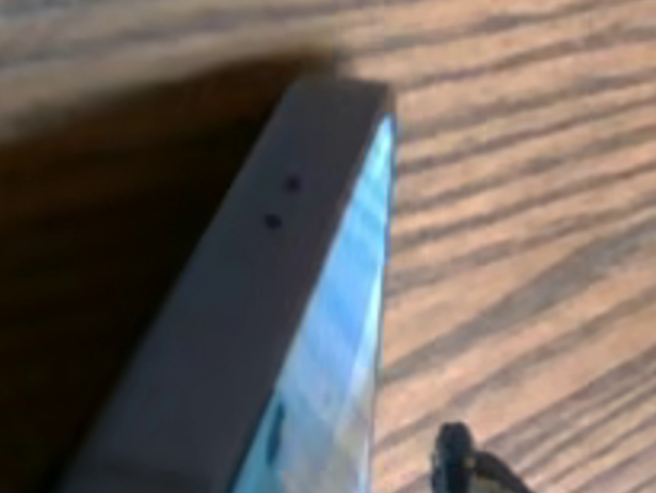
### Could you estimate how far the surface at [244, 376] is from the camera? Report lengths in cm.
6.6 cm

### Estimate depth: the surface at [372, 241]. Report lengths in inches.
3.2 in

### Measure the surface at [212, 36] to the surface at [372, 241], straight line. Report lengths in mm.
20 mm

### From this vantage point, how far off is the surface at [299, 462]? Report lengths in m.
0.071 m

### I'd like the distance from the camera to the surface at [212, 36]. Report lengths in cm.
8.0 cm

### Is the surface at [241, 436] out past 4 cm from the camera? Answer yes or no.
yes

